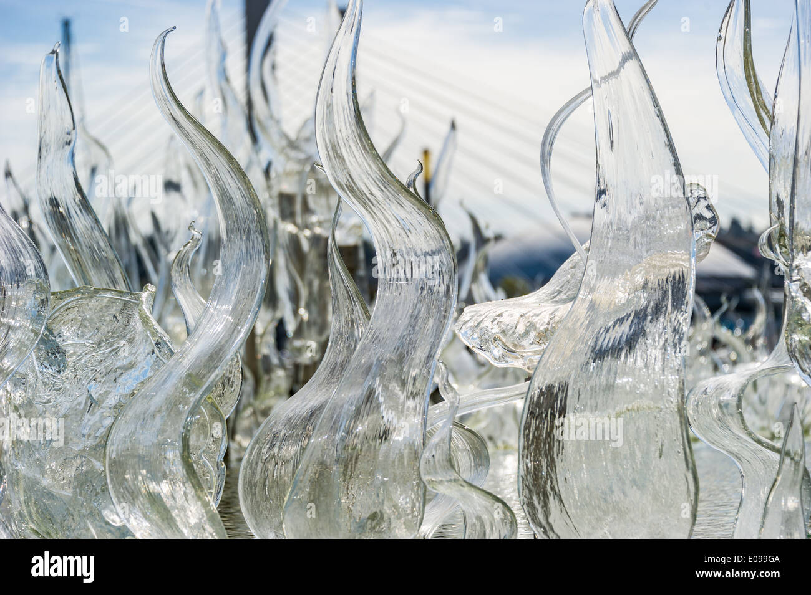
In this image, the depth of the flame-shaped glass form at (198, 361) is roughly 149 cm.
The estimated depth of the spot at pixel (365, 471) from the camera is 144 cm.
Measured point to point, the flame-shaped glass form at (198, 361) and the spot at pixel (365, 471) are 23 cm apart.
